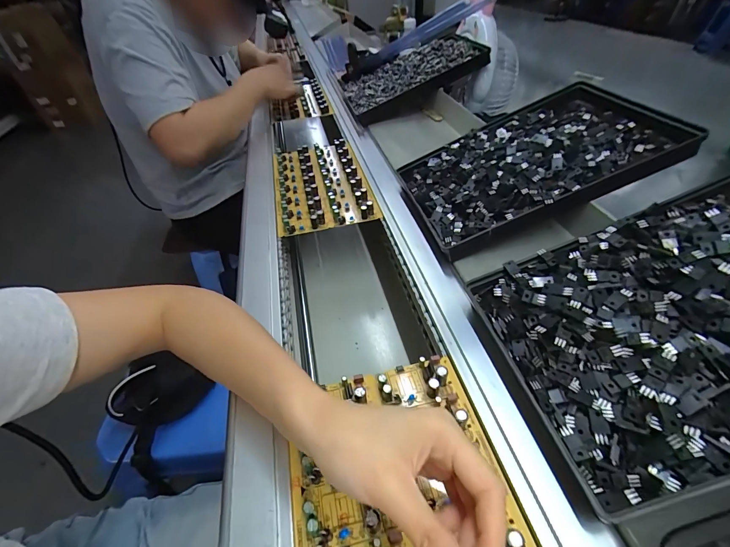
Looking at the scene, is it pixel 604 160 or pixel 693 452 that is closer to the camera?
pixel 693 452

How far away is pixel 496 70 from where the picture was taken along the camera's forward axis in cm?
72.2

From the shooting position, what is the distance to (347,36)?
1.279 metres

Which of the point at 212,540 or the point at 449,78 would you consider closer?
the point at 212,540

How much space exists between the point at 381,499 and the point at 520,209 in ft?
1.025

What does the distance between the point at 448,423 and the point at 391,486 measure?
0.041m

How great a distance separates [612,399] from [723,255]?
13.2 centimetres

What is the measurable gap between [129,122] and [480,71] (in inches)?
29.21

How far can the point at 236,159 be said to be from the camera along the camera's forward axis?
762 millimetres

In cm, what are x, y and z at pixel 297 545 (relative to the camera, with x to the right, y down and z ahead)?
(-4.5, 18.0, 22.3)

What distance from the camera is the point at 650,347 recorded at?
0.235 meters

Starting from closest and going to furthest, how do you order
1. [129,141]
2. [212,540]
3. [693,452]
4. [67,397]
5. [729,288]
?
[693,452] → [729,288] → [212,540] → [67,397] → [129,141]

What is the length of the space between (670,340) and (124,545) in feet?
1.754

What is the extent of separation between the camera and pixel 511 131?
43.0 centimetres

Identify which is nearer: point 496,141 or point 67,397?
point 496,141

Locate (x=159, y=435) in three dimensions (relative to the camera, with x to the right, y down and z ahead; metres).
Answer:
(-0.333, 0.264, 0.545)

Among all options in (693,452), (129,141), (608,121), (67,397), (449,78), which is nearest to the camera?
(693,452)

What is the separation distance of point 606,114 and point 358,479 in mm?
507

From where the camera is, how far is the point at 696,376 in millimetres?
219

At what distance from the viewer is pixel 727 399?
20.5 cm

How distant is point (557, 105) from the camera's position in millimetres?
472

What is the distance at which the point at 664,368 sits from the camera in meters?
0.222

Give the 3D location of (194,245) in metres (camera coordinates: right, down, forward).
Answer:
(-0.542, -0.091, 1.069)
